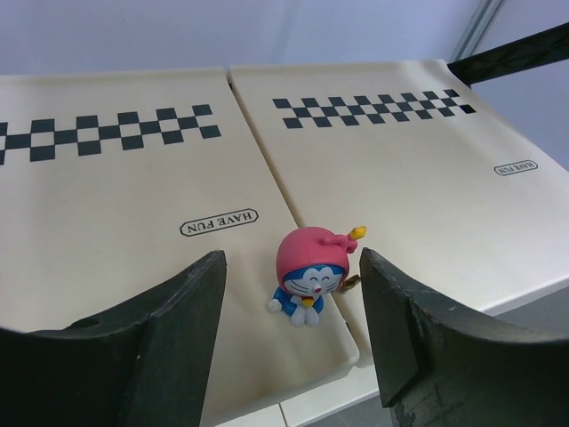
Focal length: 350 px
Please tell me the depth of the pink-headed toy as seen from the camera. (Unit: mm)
128 mm.
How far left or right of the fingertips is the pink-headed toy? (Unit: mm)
8 mm to the right.
